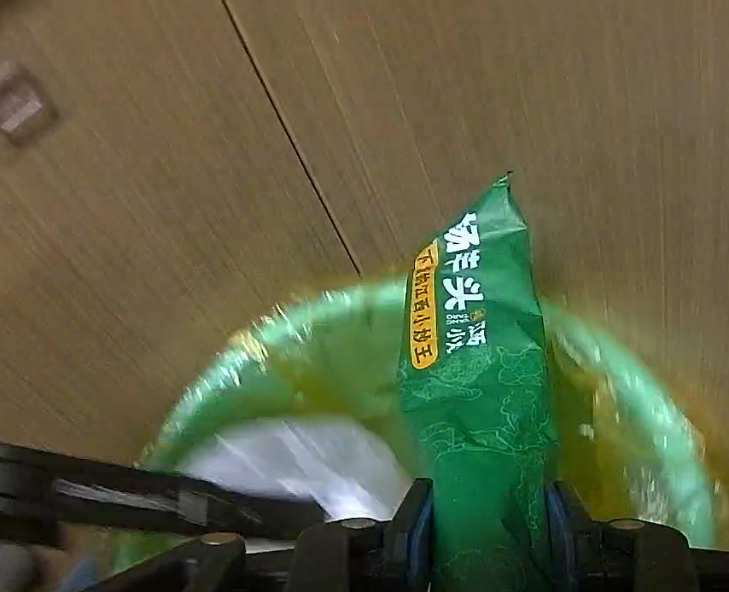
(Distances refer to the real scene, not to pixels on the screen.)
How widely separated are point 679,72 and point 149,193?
0.273m

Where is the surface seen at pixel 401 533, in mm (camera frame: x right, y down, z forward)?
(5, 40, 102)

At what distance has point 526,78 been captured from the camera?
23.3 cm

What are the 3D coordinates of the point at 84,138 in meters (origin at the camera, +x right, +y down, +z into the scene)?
(-0.147, -0.081, 0.300)

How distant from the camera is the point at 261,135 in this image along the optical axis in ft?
1.157

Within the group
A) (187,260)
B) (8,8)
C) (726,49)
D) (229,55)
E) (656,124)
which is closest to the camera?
(726,49)

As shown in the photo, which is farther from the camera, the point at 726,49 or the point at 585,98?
the point at 585,98

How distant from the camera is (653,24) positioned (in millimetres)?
165

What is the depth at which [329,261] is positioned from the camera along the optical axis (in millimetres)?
421

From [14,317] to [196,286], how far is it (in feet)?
0.385

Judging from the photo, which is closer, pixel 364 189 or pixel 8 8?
pixel 8 8

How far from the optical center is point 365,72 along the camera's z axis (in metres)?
0.320

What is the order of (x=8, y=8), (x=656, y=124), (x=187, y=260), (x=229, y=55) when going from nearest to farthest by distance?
(x=656, y=124) → (x=8, y=8) → (x=229, y=55) → (x=187, y=260)

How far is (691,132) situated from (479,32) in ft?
0.314

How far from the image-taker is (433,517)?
120 millimetres

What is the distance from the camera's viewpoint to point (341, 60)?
12.94 inches

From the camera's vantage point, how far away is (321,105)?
0.355 m

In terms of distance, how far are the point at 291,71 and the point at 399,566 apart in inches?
11.72

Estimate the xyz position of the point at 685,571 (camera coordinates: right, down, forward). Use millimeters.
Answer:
(41, 37, 70)

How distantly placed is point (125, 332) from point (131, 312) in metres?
0.014

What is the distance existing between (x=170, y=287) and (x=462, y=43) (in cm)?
22.8

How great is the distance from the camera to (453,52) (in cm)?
25.7

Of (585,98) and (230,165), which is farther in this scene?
(230,165)
